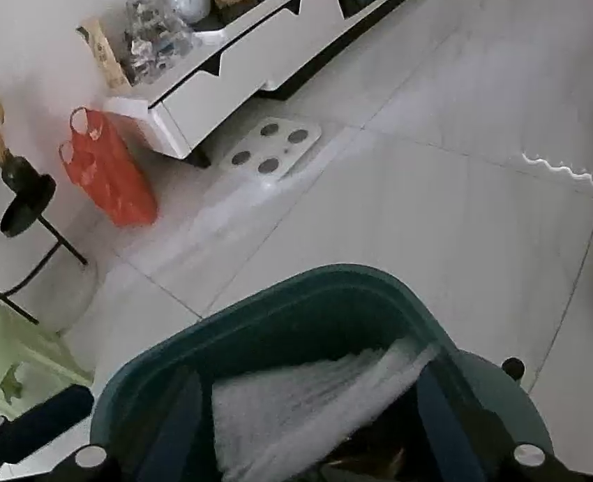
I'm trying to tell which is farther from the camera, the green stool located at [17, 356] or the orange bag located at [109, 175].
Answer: orange bag
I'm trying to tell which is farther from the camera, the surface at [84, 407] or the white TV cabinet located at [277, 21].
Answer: white TV cabinet located at [277, 21]
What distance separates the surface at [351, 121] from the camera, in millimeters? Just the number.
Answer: 1486
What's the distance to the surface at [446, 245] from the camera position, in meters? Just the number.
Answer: 1.044
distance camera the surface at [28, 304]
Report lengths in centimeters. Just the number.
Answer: 143.7
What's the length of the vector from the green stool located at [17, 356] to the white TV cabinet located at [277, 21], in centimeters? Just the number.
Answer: 147.5
